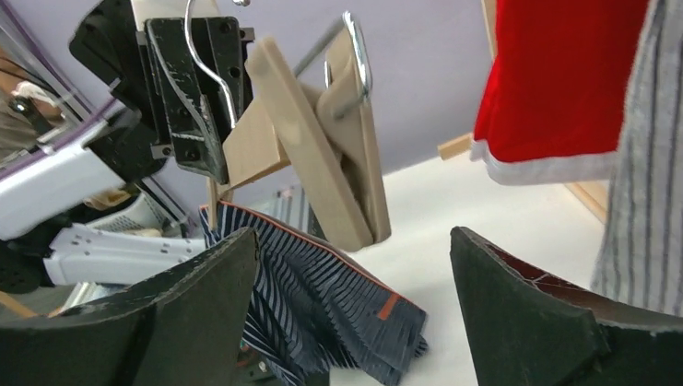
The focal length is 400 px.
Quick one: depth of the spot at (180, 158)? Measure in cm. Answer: 28.8cm
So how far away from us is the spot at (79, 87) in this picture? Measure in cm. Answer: 69.7cm
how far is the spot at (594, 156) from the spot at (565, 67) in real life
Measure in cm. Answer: 6.1cm
